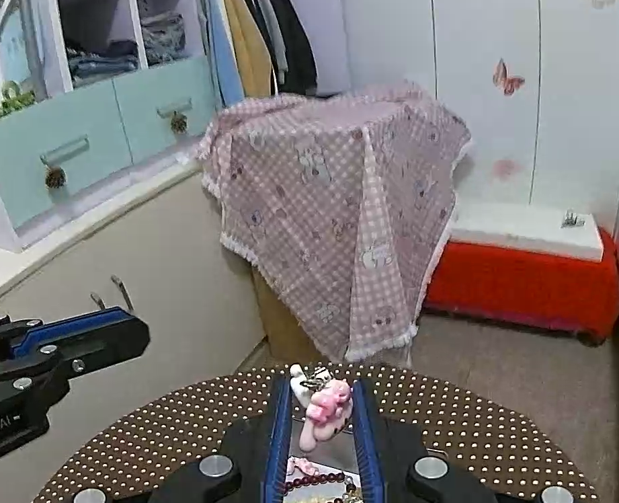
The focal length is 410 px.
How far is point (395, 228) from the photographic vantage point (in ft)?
3.301

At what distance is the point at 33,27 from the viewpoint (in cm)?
70.0

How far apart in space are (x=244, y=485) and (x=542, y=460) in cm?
34.2

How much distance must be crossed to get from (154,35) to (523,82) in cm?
124.5

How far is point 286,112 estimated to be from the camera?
1205 mm

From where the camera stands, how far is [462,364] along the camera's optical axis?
1316 millimetres

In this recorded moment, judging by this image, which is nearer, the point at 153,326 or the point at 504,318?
the point at 153,326

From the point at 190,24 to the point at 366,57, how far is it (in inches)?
27.73

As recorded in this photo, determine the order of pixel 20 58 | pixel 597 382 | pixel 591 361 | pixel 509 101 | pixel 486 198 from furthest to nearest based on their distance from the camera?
pixel 486 198, pixel 509 101, pixel 591 361, pixel 597 382, pixel 20 58

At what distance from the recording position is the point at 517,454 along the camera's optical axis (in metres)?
0.305

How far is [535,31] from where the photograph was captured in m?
1.163

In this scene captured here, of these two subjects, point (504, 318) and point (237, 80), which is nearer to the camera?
point (237, 80)

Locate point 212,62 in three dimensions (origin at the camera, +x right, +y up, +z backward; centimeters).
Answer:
(-30.1, 58.8, -117.1)

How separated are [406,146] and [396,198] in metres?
0.179

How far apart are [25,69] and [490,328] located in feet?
5.619

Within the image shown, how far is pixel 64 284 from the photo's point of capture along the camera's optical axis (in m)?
0.767

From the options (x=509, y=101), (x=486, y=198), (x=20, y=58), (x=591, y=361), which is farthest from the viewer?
(x=486, y=198)

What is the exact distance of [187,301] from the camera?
3.643ft

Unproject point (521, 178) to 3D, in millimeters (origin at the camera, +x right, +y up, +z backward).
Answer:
(822, 299, -1459)

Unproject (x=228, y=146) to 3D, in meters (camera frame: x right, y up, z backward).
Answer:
(-0.220, 0.288, -1.101)

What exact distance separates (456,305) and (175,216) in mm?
1016

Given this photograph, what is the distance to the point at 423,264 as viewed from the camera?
129.0 centimetres

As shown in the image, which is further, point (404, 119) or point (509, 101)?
point (509, 101)
